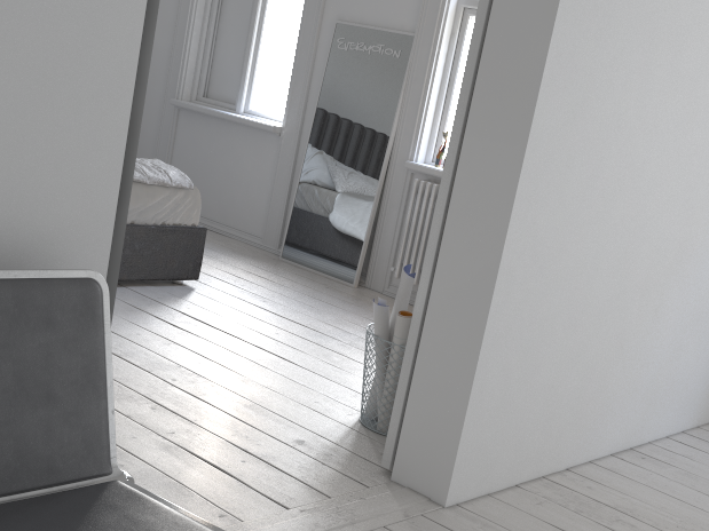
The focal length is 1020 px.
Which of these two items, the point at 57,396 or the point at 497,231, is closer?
the point at 57,396

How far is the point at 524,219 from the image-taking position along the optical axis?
118 inches

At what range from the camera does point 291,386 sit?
159 inches

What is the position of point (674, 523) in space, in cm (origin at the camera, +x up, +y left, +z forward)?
(-87, -107, 331)

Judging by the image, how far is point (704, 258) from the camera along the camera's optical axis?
161 inches

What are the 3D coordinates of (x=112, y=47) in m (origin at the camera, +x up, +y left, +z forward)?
(0.38, 0.42, 1.85)

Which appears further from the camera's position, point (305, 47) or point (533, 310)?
point (305, 47)

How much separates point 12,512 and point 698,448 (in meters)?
3.31

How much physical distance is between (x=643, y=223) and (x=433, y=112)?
2633 mm

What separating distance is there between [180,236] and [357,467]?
2302mm

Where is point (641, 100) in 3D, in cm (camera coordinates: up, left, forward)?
(55, -95, 334)

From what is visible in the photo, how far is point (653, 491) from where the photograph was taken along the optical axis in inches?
141

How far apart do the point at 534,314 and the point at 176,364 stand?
5.04ft

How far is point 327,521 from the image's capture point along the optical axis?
2837 millimetres

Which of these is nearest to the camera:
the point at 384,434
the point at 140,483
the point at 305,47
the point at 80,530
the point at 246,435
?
the point at 80,530

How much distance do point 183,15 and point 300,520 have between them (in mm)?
5348

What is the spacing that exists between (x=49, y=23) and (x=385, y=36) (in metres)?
4.60

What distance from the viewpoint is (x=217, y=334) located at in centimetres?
457

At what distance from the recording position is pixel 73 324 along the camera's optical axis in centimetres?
177

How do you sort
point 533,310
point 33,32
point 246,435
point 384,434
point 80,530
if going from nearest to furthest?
point 80,530 < point 33,32 < point 533,310 < point 246,435 < point 384,434

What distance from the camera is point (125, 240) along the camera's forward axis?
5.02 m

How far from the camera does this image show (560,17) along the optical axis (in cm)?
286

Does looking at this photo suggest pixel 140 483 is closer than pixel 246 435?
Yes
